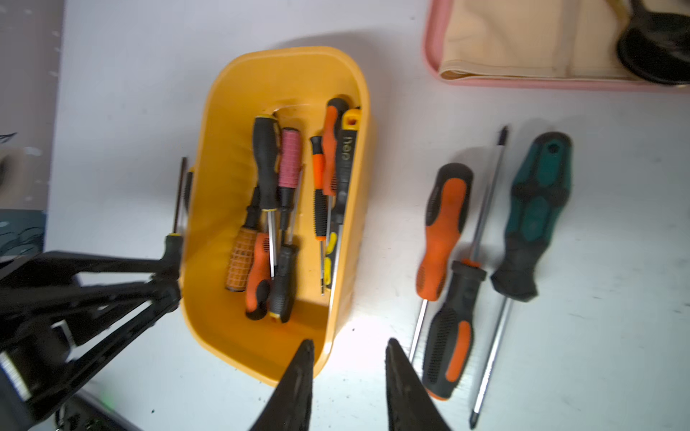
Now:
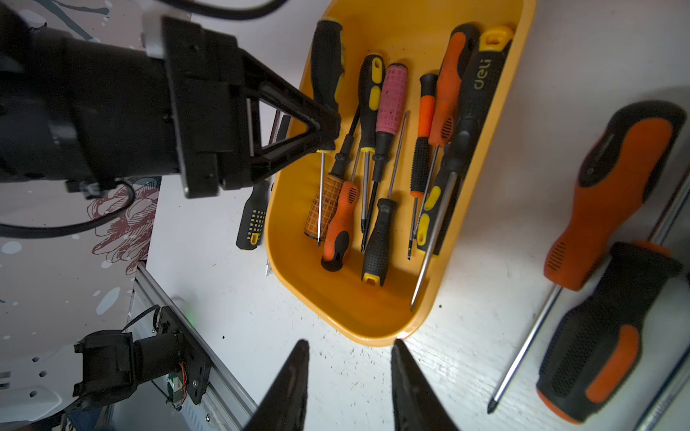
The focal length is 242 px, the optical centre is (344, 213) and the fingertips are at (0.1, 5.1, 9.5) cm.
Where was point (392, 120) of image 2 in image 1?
[290, 177]
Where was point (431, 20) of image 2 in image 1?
[310, 91]
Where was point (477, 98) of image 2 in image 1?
[346, 167]
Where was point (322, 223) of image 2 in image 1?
[241, 275]
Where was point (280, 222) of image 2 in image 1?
[197, 281]
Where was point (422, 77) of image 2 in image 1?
[311, 138]
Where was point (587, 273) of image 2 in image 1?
[439, 286]
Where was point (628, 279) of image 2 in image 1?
[460, 289]
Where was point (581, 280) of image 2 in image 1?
[437, 292]
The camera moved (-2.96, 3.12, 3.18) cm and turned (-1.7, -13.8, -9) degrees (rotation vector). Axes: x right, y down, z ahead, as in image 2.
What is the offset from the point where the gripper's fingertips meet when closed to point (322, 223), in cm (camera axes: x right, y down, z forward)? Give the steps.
In image 1: (241, 275)
Lens distortion: small, but non-square pixels can throw off triangulation
Estimated depth ~ 24.2 cm
Right of the camera = (x - centre x) * depth / focal length = (322 - 344) * 24.2 / 242 = -2.2 cm
Down from the camera = (y - centre y) * depth / focal length = (223 - 213) * 24.2 / 242 = 1.0 cm
Offset = (right, down, depth) - fingertips = (-2.2, 1.0, 24.2) - (0.1, 5.1, 9.5) = (-2.3, -4.1, 14.7) cm
Between the fingers? no
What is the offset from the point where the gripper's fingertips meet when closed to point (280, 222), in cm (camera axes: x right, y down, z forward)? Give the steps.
In image 1: (197, 281)
Lens distortion: small, but non-square pixels can throw off triangulation
Estimated depth ~ 23.1 cm
Right of the camera = (x - centre x) * depth / focal length = (280 - 344) * 23.1 / 242 = -6.1 cm
Down from the camera = (y - centre y) * depth / focal length = (222 - 213) * 23.1 / 242 = 0.9 cm
Offset = (right, down, depth) - fingertips = (-6.1, 0.9, 23.1) - (0.1, 5.1, 9.5) = (-6.2, -4.2, 13.6) cm
Between the fingers? no
